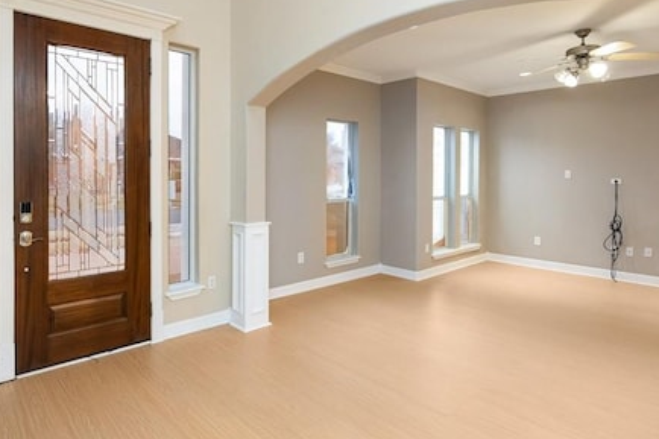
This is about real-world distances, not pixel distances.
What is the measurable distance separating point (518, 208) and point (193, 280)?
5.14 meters

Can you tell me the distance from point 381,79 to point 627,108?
319 centimetres

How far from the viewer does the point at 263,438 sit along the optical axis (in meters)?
2.37

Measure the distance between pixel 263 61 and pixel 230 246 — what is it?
1660 millimetres

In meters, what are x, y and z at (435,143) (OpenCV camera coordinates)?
(1.50, -1.11, 6.23)

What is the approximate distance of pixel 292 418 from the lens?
8.40 ft

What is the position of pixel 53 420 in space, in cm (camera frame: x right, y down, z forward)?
(-153, 110, 244)

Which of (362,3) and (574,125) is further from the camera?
(574,125)

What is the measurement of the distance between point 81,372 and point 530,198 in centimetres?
615

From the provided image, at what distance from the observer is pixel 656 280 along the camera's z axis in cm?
576

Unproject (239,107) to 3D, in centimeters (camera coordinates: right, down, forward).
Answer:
(-80, -100, 371)

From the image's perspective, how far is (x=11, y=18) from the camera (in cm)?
258

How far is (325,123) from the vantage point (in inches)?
206

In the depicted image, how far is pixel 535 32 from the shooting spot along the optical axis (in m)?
3.98

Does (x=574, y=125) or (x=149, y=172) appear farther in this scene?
(x=574, y=125)

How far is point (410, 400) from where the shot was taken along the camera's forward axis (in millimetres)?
2797

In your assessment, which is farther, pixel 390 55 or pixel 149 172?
pixel 390 55

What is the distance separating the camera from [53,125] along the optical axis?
2.86 meters

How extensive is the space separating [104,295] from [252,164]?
1543 millimetres

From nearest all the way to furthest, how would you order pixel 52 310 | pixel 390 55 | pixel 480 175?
pixel 52 310 < pixel 390 55 < pixel 480 175

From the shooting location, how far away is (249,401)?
2.71 m

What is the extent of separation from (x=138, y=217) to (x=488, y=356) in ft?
9.49

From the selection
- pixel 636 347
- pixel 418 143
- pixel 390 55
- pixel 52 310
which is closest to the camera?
pixel 52 310
